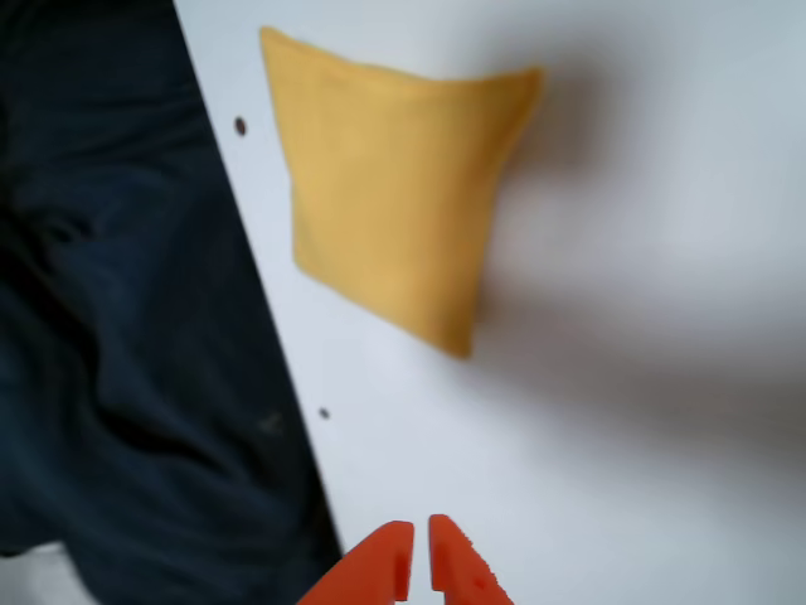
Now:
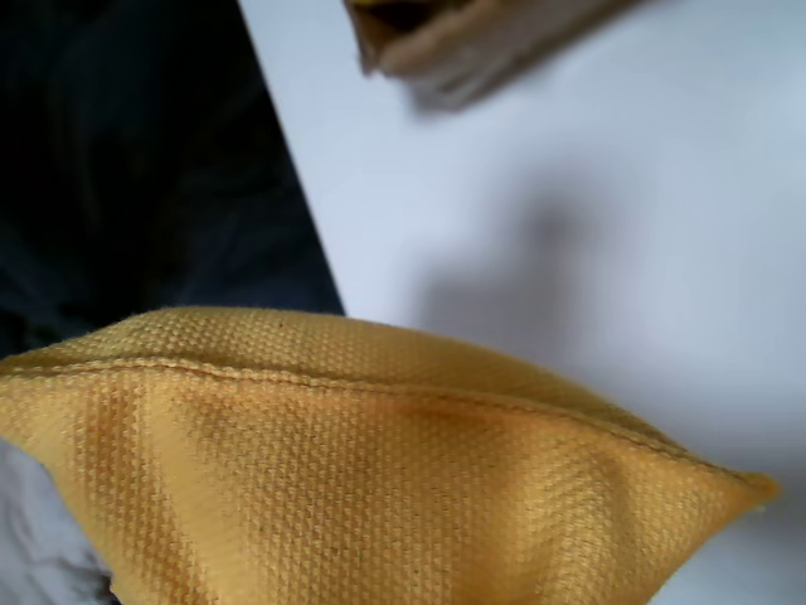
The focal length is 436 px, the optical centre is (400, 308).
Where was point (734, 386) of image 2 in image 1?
[705, 190]
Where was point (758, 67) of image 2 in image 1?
out of view
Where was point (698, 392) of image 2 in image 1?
[646, 201]
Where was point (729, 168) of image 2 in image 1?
out of view
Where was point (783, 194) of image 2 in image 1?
out of view
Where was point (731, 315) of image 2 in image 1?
[732, 56]
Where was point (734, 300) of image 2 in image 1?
[745, 25]
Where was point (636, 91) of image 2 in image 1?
out of view
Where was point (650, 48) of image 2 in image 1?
out of view
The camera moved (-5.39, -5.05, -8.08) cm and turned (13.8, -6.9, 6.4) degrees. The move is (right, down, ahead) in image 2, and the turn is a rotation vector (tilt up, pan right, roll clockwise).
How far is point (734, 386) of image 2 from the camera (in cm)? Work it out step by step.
Match in image 1: (705, 190)
Lens distortion: small
Corrected for the turn = (705, 190) rotated by (-13.8, 6.9, -6.4) degrees = (763, 254)
Shift in y = 254 − 386 = -132 px
Pixels from centre = 254 − 308 = -54 px
Depth = (focal length × move down − pixels from centre × move ahead) / shift = (436 × (-5.05) − (-54) × (-8.08)) / (-132) = (-2201.8 − 436.32) / (-132) = -2638.12 / (-132) = 20.0 cm
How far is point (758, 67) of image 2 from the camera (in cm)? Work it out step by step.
Match in image 1: out of view, so can't triangulate
Depth ≈ 15.6 cm
